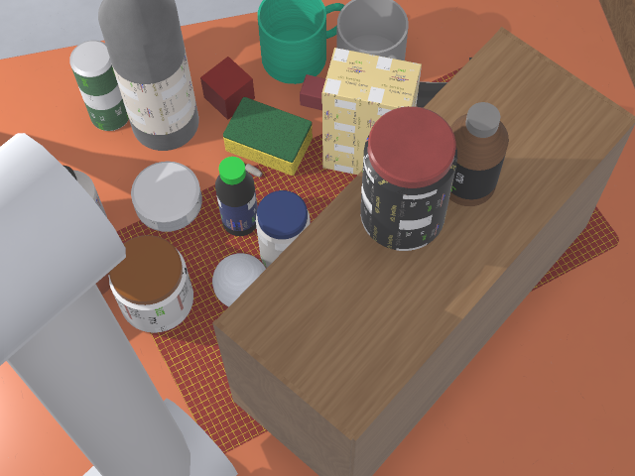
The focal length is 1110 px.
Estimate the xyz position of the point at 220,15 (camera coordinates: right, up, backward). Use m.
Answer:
(-0.164, 0.377, -1.874)

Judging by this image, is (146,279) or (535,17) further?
(535,17)

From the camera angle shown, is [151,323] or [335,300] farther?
[151,323]

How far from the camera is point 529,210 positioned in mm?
1105

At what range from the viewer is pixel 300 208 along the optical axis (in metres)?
1.26

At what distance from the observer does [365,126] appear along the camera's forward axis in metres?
1.30

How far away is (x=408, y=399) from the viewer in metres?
1.10

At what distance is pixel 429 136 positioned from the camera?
977 mm

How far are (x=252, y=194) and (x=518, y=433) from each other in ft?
1.35

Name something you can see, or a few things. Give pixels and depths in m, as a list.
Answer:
- bottle (478,154): 1.023 m
- jar (279,223): 1.254 m

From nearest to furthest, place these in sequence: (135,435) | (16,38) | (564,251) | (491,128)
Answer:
(135,435) < (491,128) < (564,251) < (16,38)

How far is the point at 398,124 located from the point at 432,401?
1.302ft

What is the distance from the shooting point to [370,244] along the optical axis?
42.94 inches

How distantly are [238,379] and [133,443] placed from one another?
0.24m

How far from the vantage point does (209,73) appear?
1423 millimetres

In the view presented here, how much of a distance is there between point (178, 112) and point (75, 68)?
0.435 feet

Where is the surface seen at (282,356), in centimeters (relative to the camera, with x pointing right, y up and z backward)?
(-3.3, -11.1, -104.2)

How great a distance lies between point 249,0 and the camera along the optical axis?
185.5 centimetres
